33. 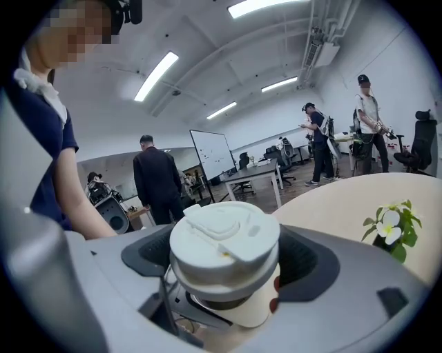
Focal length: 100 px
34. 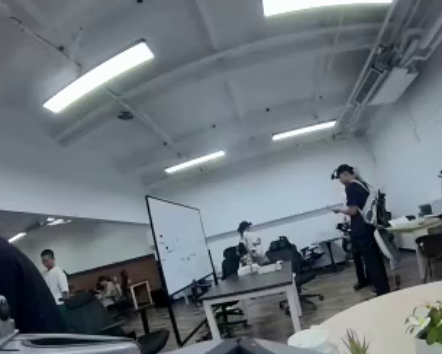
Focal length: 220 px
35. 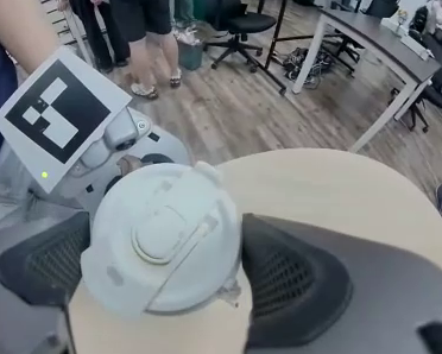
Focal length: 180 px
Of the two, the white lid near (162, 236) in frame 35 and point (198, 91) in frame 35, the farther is point (198, 91) in frame 35.
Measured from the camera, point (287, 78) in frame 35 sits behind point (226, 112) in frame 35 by 1.0 feet.
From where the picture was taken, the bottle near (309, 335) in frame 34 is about 1.0 feet away.
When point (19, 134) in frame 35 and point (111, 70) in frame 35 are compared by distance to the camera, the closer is point (19, 134) in frame 35.
